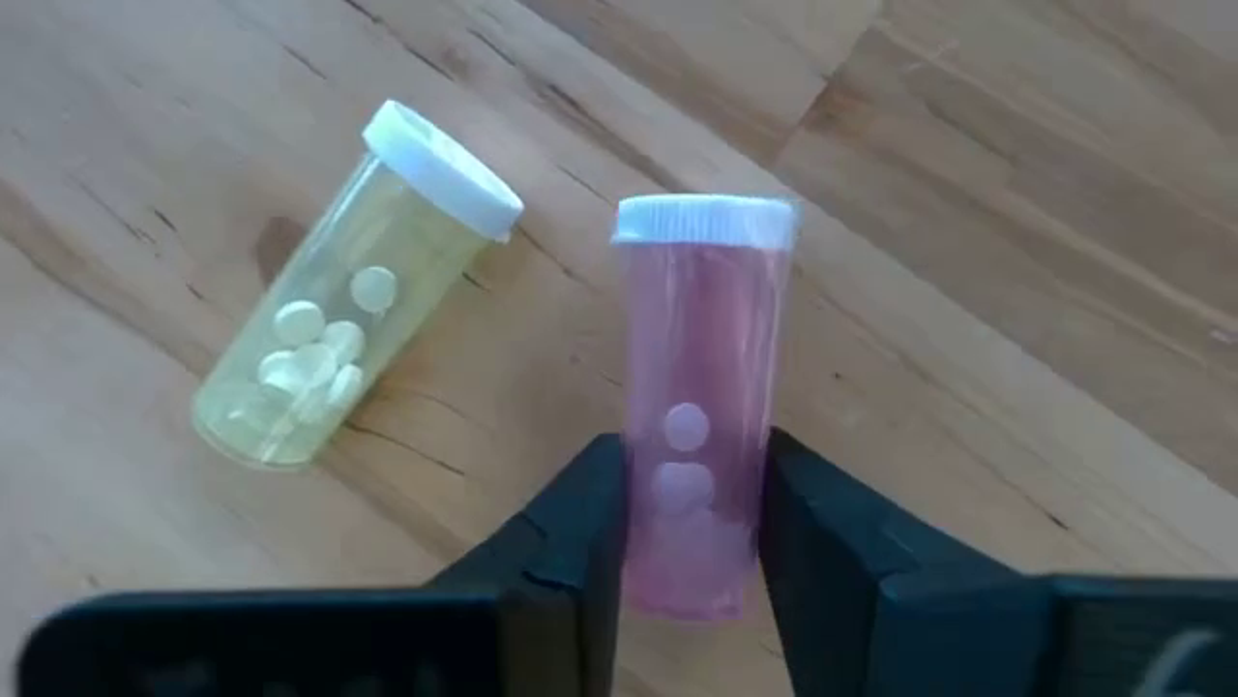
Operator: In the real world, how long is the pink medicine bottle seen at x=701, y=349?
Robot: 6 centimeters.
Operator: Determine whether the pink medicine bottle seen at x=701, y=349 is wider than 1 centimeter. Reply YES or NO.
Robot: YES.
